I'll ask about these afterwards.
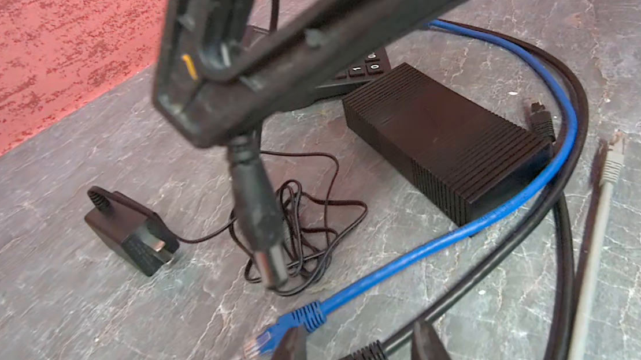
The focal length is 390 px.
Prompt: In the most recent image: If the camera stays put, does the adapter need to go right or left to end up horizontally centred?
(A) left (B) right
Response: B

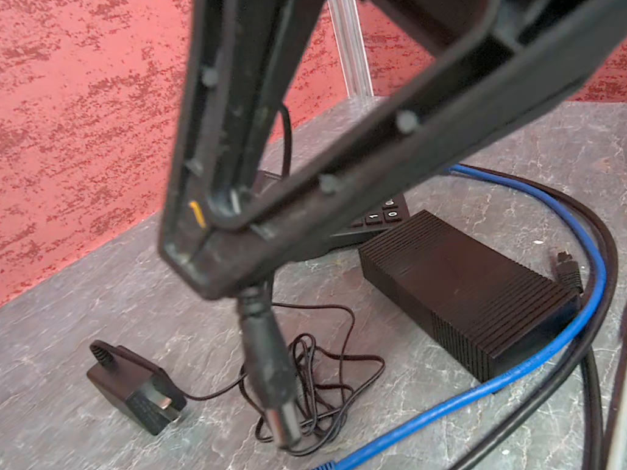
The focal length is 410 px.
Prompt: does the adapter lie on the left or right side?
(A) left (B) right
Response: A

